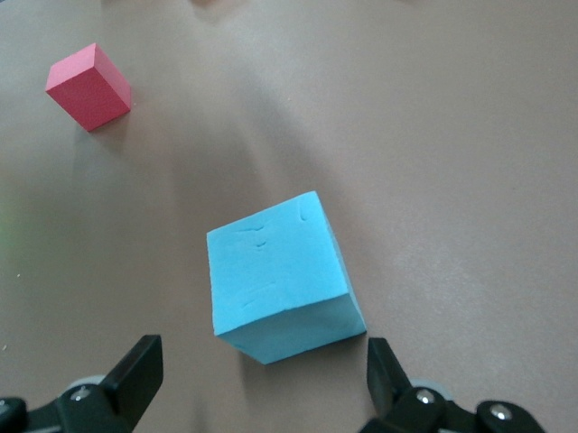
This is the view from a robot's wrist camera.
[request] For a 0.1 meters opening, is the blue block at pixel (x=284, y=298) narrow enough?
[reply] yes
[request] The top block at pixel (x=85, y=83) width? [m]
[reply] 0.079 meters
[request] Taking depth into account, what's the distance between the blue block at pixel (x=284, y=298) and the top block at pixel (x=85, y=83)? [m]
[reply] 0.361 meters
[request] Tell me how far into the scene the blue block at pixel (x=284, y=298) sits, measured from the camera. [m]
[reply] 0.158 meters
